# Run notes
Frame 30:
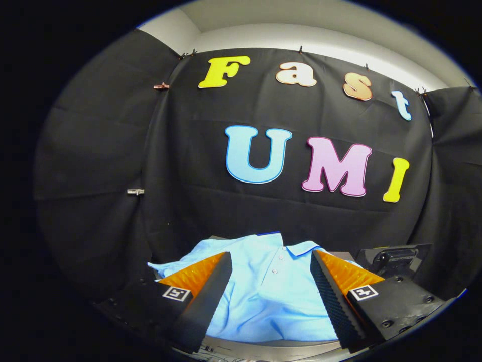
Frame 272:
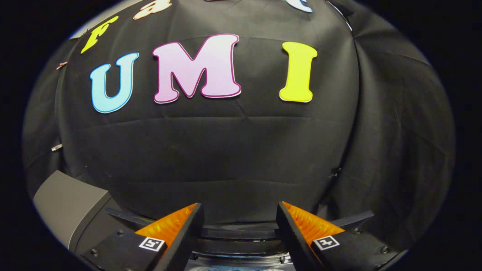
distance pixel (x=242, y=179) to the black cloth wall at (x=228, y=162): 0.125 metres
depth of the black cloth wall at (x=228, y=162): 0.673 metres
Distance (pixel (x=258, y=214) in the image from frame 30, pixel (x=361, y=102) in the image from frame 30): 0.988 metres
